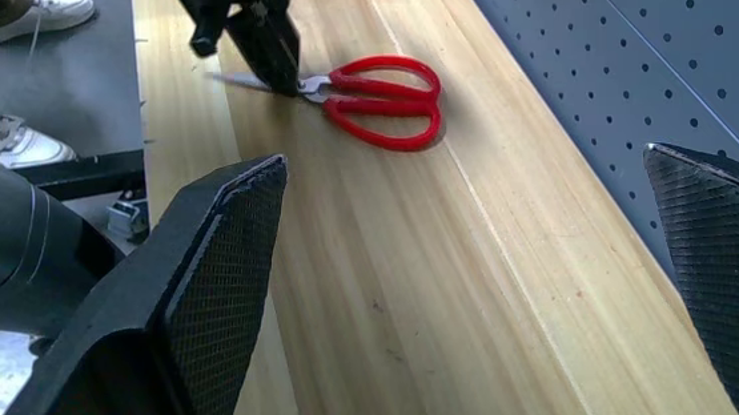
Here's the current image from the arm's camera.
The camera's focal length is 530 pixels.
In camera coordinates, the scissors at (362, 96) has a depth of 0.39 m.
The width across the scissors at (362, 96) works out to 0.09 m.
